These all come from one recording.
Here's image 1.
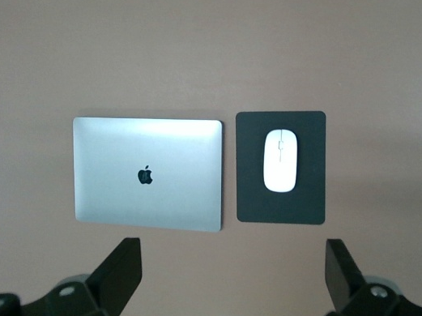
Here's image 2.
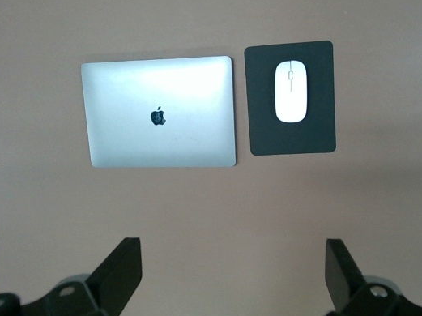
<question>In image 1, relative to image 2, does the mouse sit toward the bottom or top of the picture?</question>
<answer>bottom</answer>
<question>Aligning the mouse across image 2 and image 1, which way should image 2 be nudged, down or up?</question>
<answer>down</answer>
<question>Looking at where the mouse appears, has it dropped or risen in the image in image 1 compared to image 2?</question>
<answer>dropped</answer>
